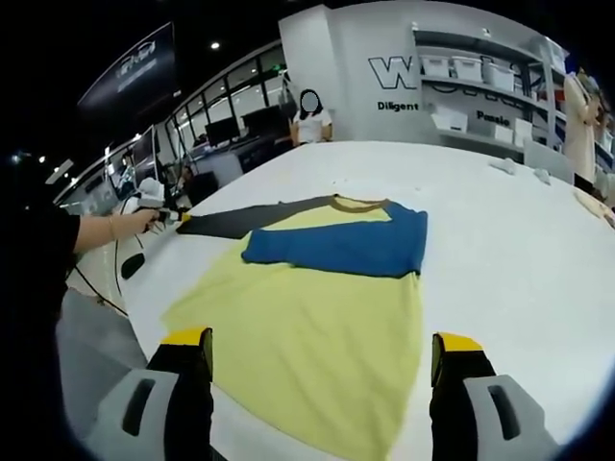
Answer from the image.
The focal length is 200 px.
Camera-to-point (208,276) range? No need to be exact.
32 centimetres.
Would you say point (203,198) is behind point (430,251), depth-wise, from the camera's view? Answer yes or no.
Yes.
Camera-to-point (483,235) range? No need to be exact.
28 centimetres.
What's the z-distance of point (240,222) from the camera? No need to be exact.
46 centimetres.
